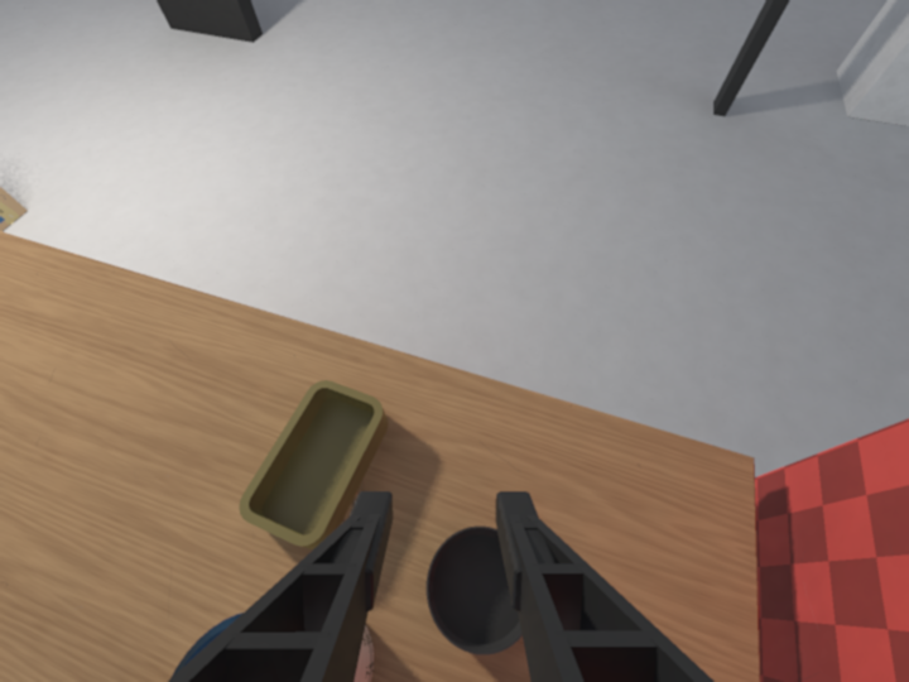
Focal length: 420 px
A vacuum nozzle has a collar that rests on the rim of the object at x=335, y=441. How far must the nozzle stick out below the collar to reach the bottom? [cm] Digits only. 2.3
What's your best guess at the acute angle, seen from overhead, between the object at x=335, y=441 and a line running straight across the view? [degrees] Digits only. 69
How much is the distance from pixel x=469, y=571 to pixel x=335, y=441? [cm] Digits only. 14.1
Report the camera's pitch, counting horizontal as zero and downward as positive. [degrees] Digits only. 59
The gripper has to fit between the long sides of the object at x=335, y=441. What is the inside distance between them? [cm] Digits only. 5.3
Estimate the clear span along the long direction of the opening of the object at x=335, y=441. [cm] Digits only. 10.1
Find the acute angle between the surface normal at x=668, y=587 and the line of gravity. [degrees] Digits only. 0
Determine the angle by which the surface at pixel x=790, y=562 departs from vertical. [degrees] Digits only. 0
